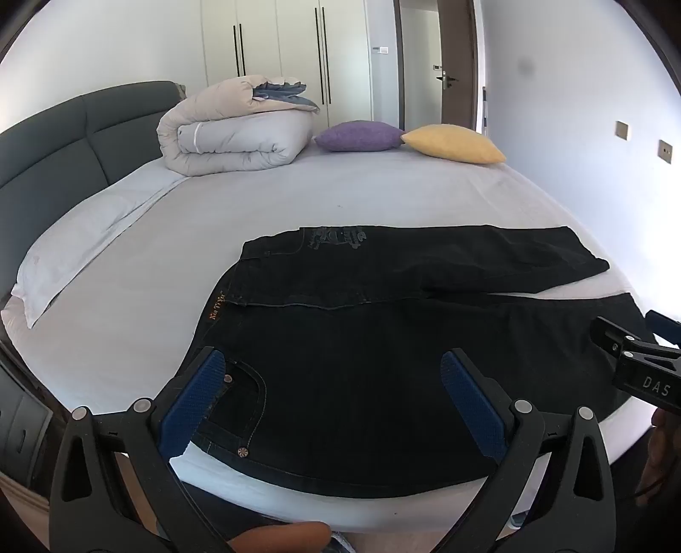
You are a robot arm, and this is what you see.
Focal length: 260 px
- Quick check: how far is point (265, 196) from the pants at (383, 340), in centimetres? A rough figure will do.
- 63cm
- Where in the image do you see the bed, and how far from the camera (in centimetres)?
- (341, 192), 72cm
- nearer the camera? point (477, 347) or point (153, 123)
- point (477, 347)
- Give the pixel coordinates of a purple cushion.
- (360, 136)
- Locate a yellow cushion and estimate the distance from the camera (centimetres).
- (453, 143), 91cm
